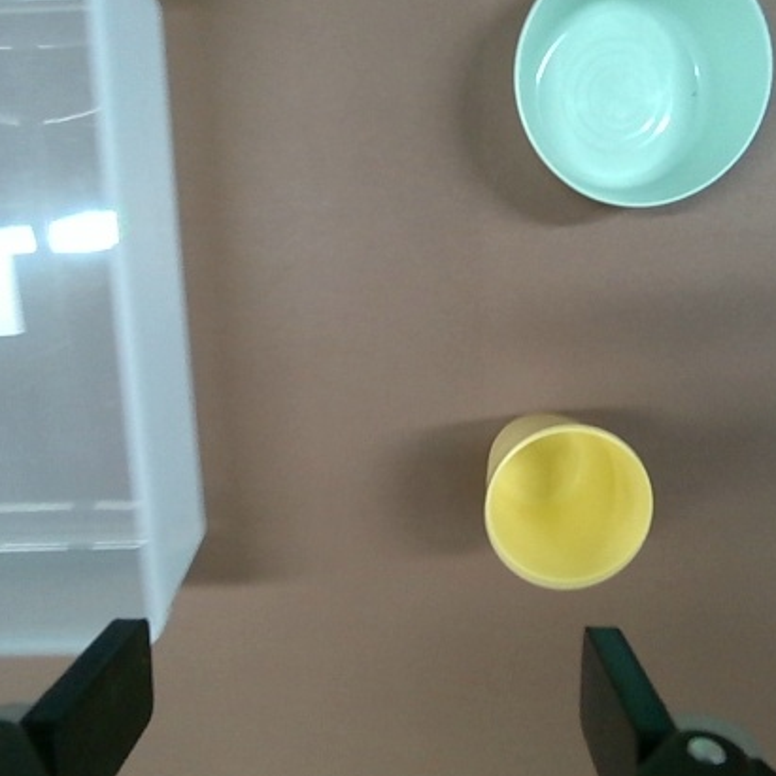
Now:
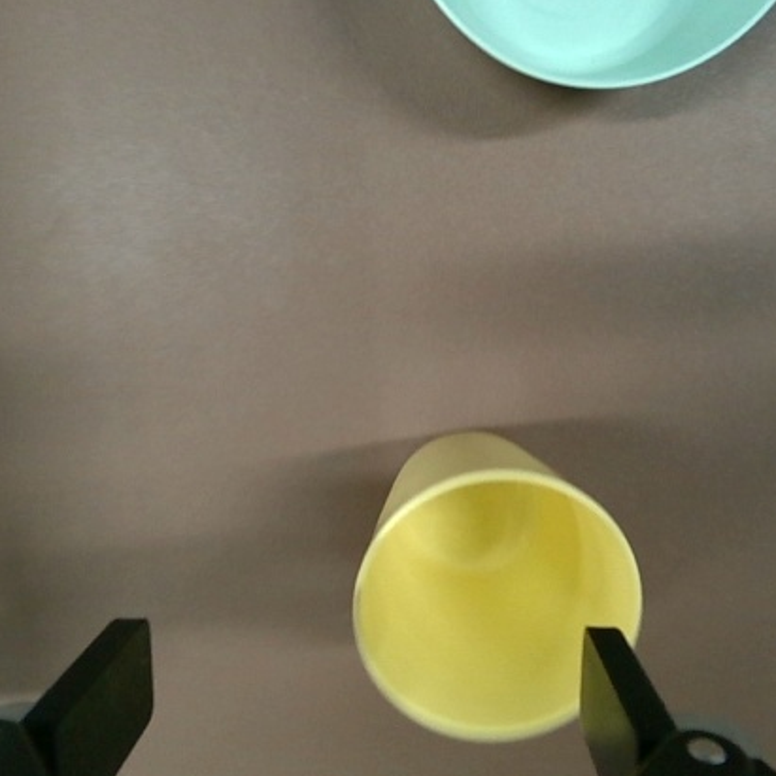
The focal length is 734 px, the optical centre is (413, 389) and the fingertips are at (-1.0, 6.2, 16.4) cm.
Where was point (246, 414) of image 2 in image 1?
[397, 398]
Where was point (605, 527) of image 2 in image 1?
[631, 464]
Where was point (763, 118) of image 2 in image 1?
[736, 216]
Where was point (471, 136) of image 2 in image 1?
[549, 224]
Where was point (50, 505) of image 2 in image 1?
[264, 456]
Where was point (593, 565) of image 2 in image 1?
[623, 495]
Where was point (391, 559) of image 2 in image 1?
[495, 493]
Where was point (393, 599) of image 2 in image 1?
[501, 514]
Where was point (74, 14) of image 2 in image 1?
[302, 144]
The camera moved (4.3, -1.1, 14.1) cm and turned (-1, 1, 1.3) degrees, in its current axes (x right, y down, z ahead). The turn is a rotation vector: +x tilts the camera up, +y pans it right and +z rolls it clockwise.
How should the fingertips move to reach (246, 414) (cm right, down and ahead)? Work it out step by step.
Same point in image 1: (397, 398)
Lens distortion: small
Corrected for the turn = (397, 398) rotated by (1, -1, -1.3) degrees = (384, 386)
Shift in x = 384 - 246 = 138 px
Pixels from centre = 384 - 413 = -29 px
Depth = (focal length * move right - pixels from centre * move ahead) / shift = (734 * 4.3 - (-29) * 14.1) / 138 = (3156.2 - (-408.9)) / 138 = 3565.1 / 138 = 25.8 cm
Right of the camera = (x - centre x) * depth / focal length = (246 - 413) * 25.8 / 734 = -5.9 cm
Down from the camera = (y - centre y) * depth / focal length = (414 - 389) * 25.8 / 734 = 0.9 cm
From the fingertips = (right, down, depth) - fingertips = (-5.9, 0.9, 25.8) - (-1.0, 6.2, 16.4) = (-4.9, -5.3, 9.4) cm
Between the fingers? no
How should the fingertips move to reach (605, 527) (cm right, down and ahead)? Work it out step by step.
Same point in image 1: (631, 464)
Lens distortion: small
Corrected for the turn = (631, 464) rotated by (1, -1, -1.3) degrees = (618, 446)
Shift in y = 446 - 527 = -81 px
Pixels from centre = 446 - 389 = 57 px
Depth = (focal length * move down - pixels from centre * move ahead) / shift = (734 * (-1.1) - 57 * 14.1) / (-81) = (-807.4 - 803.7) / (-81) = -1611.1 / (-81) = 19.9 cm
Right of the camera = (x - centre x) * depth / focal length = (605 - 413) * 19.9 / 734 = 5.2 cm
Down from the camera = (y - centre y) * depth / focal length = (527 - 389) * 19.9 / 734 = 3.7 cm
From the fingertips = (right, down, depth) - fingertips = (5.2, 3.7, 19.9) - (-1.0, 6.2, 16.4) = (6.2, -2.5, 3.5) cm
Between the fingers? no
